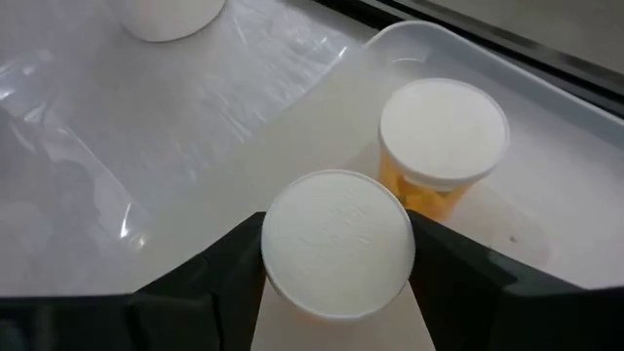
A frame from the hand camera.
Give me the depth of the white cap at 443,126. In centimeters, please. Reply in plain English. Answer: Somewhere near 11.4 cm.
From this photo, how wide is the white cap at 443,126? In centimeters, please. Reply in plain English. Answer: Probably around 4.3 cm.
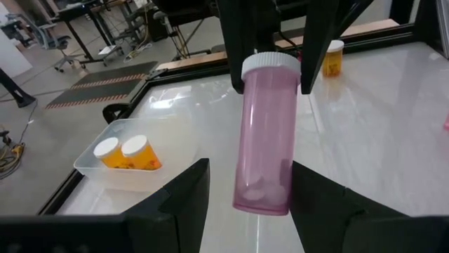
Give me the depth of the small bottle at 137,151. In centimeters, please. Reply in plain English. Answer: Somewhere near 36.9 cm.
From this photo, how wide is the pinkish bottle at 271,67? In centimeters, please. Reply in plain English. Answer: Probably around 2.3 cm.
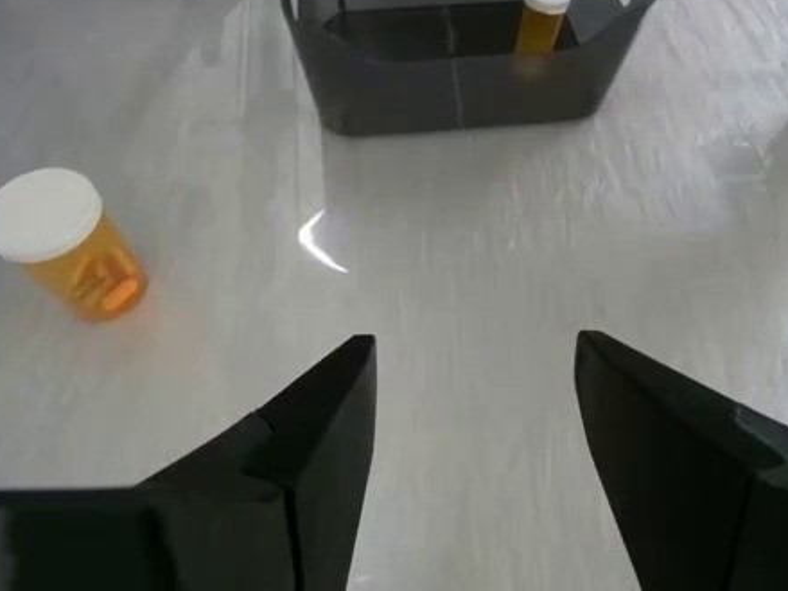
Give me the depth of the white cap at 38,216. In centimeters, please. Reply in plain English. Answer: Somewhere near 23.9 cm.
